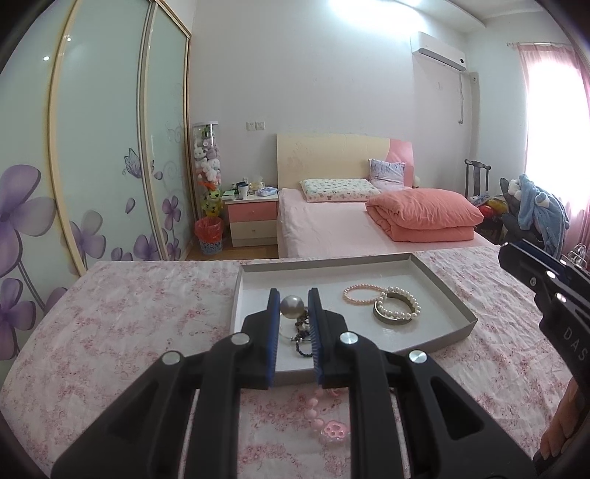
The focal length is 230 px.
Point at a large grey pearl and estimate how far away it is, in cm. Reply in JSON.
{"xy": [292, 307], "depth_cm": 11.7}
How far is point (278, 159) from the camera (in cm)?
206.8
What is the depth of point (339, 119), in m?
2.022
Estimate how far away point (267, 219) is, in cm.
200.1
